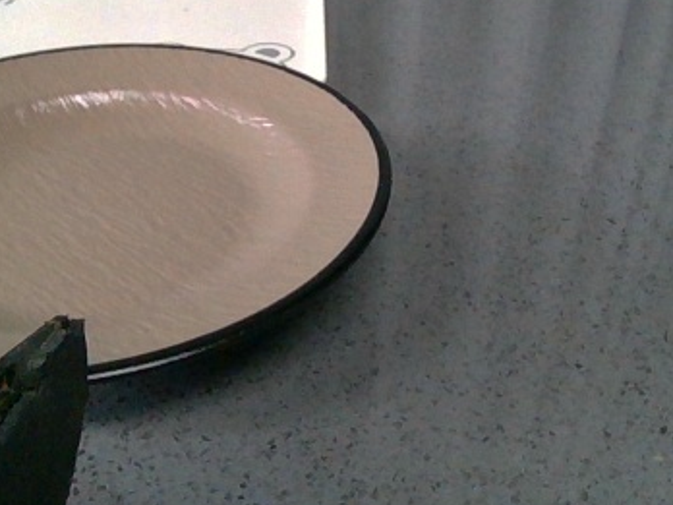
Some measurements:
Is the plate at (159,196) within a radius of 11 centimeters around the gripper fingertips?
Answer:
no
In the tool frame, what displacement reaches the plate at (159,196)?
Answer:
7.5 centimeters left; 10.2 centimeters down; 19.8 centimeters forward
